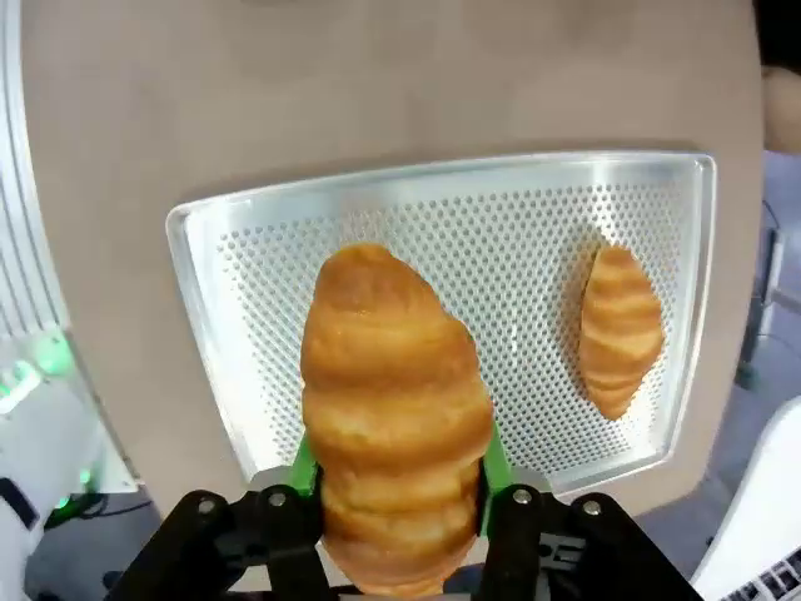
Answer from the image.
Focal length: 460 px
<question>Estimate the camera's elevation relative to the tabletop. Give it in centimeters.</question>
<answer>About 28.9 centimetres.</answer>
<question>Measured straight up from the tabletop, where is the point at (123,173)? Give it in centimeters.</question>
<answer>About 0.0 centimetres.</answer>
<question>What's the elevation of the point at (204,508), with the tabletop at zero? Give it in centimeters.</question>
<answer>About 21.6 centimetres.</answer>
